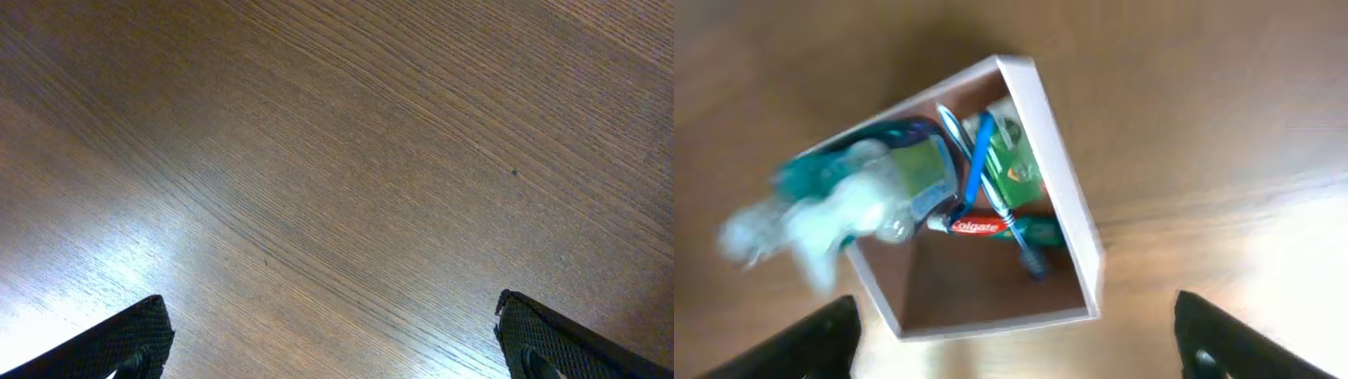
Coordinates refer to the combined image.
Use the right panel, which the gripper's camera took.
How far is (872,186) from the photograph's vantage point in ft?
0.75

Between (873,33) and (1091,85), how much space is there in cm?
21.0

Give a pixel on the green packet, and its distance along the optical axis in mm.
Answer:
(1016, 167), 292 mm

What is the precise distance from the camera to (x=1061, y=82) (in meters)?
0.29

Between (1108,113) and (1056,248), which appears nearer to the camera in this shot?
(1108,113)

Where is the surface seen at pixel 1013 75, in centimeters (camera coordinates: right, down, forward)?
(0.4, -7.1, 21.6)

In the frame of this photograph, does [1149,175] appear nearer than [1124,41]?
No

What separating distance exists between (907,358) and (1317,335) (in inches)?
17.51

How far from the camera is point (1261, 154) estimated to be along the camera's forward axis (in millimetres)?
260

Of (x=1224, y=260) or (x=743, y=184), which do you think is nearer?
(x=1224, y=260)

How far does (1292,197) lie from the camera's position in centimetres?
26.4

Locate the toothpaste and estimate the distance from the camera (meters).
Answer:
[979, 223], 0.330 meters

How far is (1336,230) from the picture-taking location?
262 millimetres

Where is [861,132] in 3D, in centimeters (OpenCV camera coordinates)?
(-11.4, -4.3, 26.6)

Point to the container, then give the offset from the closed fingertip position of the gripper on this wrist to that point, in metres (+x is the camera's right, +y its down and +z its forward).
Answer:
(1055, 167), offset (0.034, -0.049, 0.150)

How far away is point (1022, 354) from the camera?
39.5cm

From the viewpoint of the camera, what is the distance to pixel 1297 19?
0.23 metres

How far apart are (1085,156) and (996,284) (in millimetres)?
165

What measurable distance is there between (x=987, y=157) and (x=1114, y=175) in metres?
0.11

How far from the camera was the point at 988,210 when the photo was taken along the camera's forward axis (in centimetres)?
34.1
